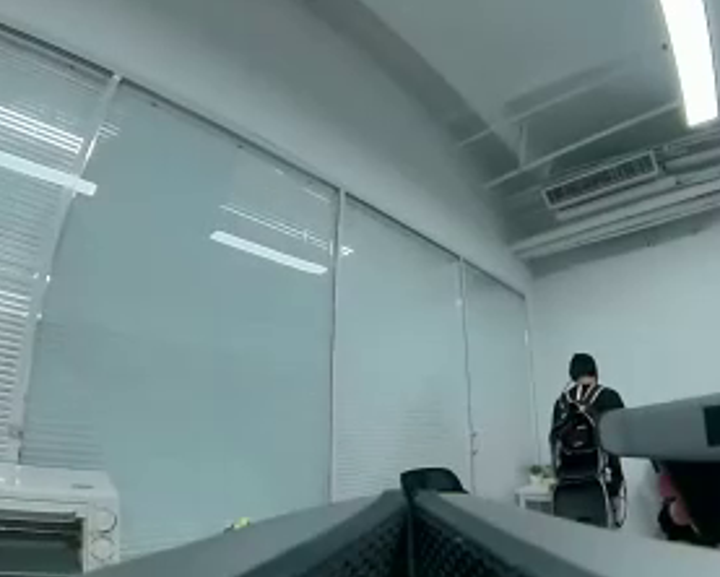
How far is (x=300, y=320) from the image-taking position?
1.57m

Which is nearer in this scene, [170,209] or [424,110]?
[170,209]

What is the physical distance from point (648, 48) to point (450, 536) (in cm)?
305.6

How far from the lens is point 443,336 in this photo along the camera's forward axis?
2.26 metres

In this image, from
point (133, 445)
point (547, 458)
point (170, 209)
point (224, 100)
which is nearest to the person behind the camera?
point (133, 445)

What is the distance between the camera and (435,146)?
9.091 feet

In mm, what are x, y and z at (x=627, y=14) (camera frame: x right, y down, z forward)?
(1541, -1667, 1754)

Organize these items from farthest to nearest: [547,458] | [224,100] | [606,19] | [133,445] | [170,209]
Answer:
[547,458] > [606,19] > [224,100] > [170,209] > [133,445]

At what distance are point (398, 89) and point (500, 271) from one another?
159.7cm

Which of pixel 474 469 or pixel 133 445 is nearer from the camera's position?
pixel 133 445

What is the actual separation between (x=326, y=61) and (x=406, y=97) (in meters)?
0.76

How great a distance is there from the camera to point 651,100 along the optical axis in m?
2.29

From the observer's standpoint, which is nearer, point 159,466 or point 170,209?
point 159,466

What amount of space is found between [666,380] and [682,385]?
128 millimetres

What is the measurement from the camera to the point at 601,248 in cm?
316.0

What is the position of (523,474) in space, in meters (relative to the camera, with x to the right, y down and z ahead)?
(1.200, 1.391, 2.586)

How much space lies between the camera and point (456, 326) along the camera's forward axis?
2.39 m

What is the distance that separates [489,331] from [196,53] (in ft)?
7.95

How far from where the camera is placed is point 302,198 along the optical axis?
1748 millimetres

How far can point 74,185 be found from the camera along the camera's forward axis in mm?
1077

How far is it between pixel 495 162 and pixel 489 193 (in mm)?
293

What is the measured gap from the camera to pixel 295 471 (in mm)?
1372

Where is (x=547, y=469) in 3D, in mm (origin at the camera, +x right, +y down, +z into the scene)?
(1400, 1377, 2597)
